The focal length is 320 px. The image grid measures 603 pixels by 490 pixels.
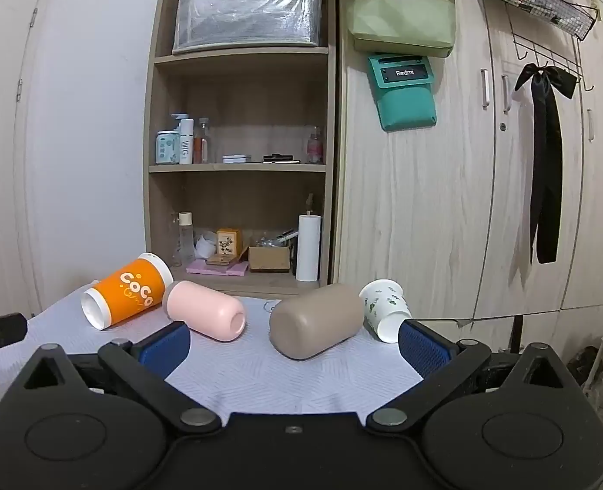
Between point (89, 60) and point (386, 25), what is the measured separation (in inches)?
47.61

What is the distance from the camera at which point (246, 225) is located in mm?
1076

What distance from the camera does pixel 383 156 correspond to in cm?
69.5

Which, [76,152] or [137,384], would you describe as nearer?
[137,384]

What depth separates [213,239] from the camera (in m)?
1.036

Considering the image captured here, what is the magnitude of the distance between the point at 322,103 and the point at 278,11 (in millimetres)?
366

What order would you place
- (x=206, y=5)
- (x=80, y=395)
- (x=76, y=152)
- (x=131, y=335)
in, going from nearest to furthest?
(x=80, y=395)
(x=131, y=335)
(x=206, y=5)
(x=76, y=152)

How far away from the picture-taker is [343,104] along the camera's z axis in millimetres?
678

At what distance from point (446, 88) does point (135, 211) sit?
1.138 meters

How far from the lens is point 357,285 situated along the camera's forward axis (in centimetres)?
76.3

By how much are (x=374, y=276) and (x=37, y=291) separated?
1526 mm

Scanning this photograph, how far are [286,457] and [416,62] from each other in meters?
0.752

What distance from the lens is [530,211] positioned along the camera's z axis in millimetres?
657

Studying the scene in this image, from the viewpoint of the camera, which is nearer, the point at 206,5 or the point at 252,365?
the point at 252,365

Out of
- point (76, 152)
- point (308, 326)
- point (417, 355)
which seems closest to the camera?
point (417, 355)

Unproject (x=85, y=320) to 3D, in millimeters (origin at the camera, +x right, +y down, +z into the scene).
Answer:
(-331, 115, 411)

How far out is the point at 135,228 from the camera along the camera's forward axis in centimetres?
116.5

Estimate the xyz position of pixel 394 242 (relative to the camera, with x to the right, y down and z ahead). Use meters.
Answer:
(0.218, -0.006, 0.739)

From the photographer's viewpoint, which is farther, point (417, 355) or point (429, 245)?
point (429, 245)

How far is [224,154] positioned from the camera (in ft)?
3.381

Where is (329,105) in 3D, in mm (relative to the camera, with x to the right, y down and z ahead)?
(70, -336, 735)

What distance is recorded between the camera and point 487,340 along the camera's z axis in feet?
2.643

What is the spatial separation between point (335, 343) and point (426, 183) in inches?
18.93
